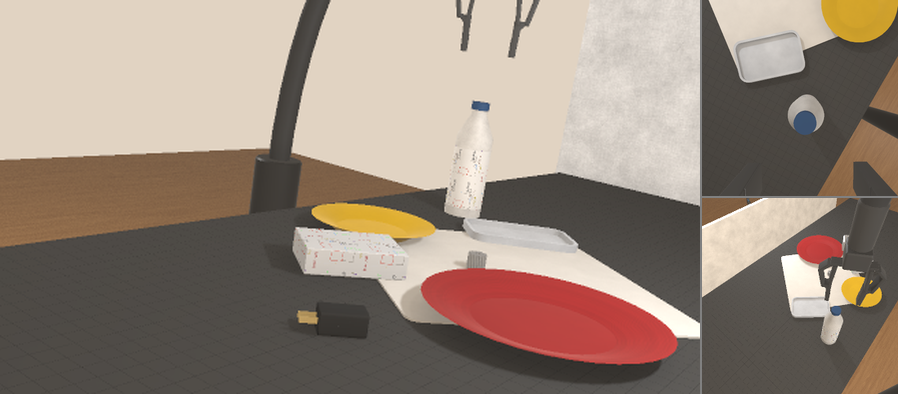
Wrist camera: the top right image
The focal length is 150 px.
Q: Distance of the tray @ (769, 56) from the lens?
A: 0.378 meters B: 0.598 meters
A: A: 0.378 meters
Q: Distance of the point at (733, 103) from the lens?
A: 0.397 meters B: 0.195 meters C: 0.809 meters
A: A: 0.397 meters
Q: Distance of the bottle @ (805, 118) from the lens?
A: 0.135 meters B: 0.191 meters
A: B: 0.191 meters
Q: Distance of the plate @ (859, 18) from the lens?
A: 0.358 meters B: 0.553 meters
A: A: 0.358 meters
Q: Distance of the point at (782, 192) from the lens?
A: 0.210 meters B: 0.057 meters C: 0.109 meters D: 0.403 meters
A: D: 0.403 meters
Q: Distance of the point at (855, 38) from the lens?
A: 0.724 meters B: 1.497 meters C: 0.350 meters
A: C: 0.350 meters
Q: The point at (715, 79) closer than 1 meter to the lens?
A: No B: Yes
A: B: Yes
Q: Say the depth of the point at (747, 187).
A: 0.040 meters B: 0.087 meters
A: B: 0.087 meters
